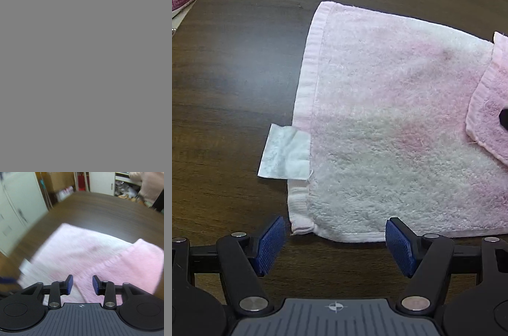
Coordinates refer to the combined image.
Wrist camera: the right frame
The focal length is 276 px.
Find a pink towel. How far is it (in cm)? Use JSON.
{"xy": [393, 130], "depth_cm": 21.3}
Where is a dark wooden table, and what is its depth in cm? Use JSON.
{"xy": [245, 56], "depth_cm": 22.6}
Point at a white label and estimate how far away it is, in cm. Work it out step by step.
Location: (285, 154)
Endpoints: (263, 150), (310, 155)
Apparent span = √((310 − 263)² + (155 − 150)²) = 47 px
Physical span ≈ 3.2 cm
Distance from the camera = focal length × physical span / apparent span = 276 × 3.2 / 47 = 18.8 cm
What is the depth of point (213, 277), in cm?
14.3
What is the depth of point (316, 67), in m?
0.230
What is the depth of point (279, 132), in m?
0.189
